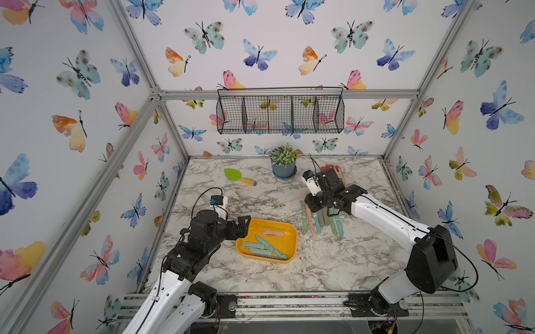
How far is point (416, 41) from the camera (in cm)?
81.0
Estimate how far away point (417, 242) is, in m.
0.447
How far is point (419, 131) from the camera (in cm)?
99.3
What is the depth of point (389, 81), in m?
0.921
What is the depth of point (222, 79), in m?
0.926
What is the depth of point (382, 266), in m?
0.846
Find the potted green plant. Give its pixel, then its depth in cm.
(284, 157), 101.2 cm
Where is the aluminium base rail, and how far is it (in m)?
(252, 306), 0.766 m
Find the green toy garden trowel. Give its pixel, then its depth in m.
(234, 174), 1.155 m
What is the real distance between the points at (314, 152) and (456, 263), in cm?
89.1
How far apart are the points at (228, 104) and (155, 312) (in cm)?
81.8
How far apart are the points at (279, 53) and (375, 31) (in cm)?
36.6
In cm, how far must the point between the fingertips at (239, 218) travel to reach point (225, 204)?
11.3
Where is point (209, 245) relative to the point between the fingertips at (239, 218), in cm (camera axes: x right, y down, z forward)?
-5.0, 4.0, -18.2
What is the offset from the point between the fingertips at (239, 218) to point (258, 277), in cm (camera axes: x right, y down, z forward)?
6.2, 24.7, 6.7
